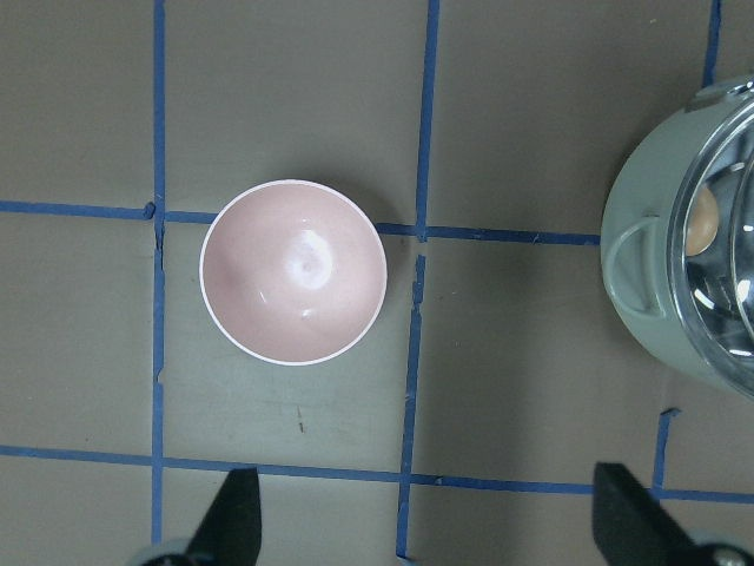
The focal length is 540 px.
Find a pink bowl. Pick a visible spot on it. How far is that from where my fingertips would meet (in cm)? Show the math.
Where the fingertips would meet: at (422, 480), depth ~ 16.0 cm
Pink bowl: at (295, 265), depth ~ 49.5 cm
Ahead = object depth - fingertip depth = 49.5 - 16.0 = 33.5 cm
Right of the fingertips ~ -9.1 cm
Down from the fingertips ~ -7.3 cm
Total distance = sqrt(ahead**2 + right**2 + down**2) = sqrt(33.5**2 + (-9.1)**2 + (-7.3)**2) = 35.5 cm
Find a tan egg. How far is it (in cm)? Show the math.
Location: (705, 215)
Edge pixels: (696, 253), (711, 191)
Size in the image = sqrt((711 - 696)**2 + (253 - 191)**2) = 64 px
True size ~ 5.0 cm
Depth = focal length * true size / size in the image = 540 * 5.0 / 64 = 42.2 cm
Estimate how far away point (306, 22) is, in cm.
47.5
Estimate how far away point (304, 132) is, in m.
0.487
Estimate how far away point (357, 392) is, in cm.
51.6
